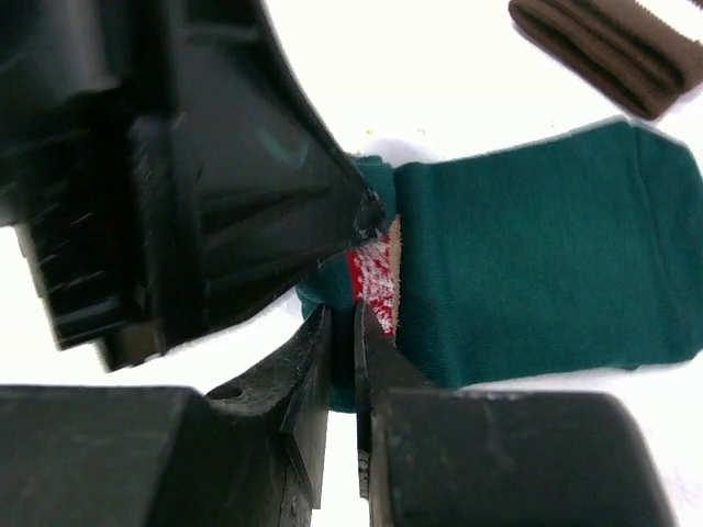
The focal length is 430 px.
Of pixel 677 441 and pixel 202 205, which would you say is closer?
pixel 202 205

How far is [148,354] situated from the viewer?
0.082m

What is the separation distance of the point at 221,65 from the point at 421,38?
124 millimetres

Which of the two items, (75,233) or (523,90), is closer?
(75,233)

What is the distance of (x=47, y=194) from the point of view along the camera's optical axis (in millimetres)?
65

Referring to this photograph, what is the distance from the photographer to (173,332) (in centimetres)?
8.7

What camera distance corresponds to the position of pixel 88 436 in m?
0.032

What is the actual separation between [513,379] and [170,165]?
13.1 centimetres

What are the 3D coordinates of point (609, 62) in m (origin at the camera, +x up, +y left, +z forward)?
(0.069, -0.086, 0.148)

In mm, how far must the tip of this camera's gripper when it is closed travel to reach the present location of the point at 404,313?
24

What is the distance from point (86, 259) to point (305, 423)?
48mm

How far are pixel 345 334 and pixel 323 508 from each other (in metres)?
0.087

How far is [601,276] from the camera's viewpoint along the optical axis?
146 millimetres

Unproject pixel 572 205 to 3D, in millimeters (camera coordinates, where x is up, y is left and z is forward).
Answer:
(20, -75, 151)

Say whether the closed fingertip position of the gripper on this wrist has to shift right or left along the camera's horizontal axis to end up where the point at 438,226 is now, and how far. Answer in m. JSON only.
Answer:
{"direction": "right", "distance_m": 0.035}

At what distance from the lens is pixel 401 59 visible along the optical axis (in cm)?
18.2

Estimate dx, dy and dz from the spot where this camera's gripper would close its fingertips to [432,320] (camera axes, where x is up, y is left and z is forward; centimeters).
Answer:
(-0.3, -3.1, 0.6)

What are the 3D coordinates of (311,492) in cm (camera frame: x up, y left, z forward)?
(-4.8, 1.0, 8.9)

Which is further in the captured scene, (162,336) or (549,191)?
(549,191)

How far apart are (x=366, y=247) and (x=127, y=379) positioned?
145mm

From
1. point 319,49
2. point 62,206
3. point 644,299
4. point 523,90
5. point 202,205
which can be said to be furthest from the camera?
point 319,49

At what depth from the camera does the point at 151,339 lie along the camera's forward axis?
8.1 cm

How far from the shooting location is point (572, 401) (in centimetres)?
3.4

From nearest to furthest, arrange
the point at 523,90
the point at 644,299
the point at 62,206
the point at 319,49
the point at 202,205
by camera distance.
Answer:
the point at 62,206, the point at 202,205, the point at 644,299, the point at 523,90, the point at 319,49

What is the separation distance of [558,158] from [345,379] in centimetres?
10.9

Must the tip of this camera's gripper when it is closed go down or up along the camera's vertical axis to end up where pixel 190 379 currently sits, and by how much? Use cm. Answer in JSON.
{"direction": "down", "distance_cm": 3.6}

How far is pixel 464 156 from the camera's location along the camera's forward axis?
0.170 m
